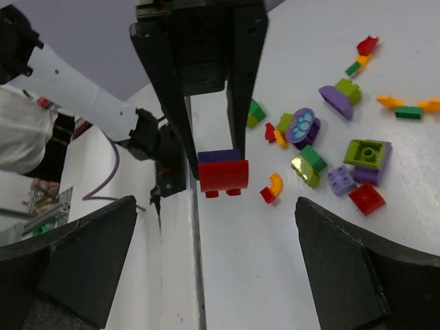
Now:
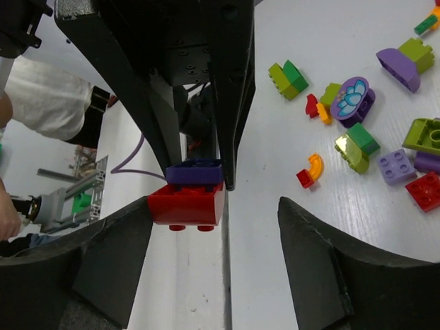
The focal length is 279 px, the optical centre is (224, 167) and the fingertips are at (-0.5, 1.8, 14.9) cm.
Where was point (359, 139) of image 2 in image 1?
[310, 158]
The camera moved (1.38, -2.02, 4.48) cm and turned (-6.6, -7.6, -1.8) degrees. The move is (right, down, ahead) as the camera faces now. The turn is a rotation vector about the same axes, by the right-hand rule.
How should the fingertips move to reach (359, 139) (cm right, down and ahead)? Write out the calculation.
Same point in image 1: (310, 158)
Lens distortion: small
Corrected for the turn = (310, 158) rotated by (6.6, 7.6, 1.8) degrees = (354, 128)
Parallax in y = 128 - 139 = -11 px
Pixels from centre = 128 - 167 = -39 px
Depth = (focal length · move down - pixels from centre · move ahead) / parallax = (279 · (-2.02) - (-39) · 4.48) / (-11) = (-563.58 - (-174.72)) / (-11) = -388.86 / (-11) = 35.4 cm
Right of the camera ≈ 17.3 cm
Down from the camera ≈ -3.7 cm
Offset = (right, down, depth) - fingertips = (17.3, -3.7, 35.4) - (-0.5, 1.8, 14.9) = (17.8, -5.5, 20.5) cm
If I closed now, would that point be between the fingertips? no
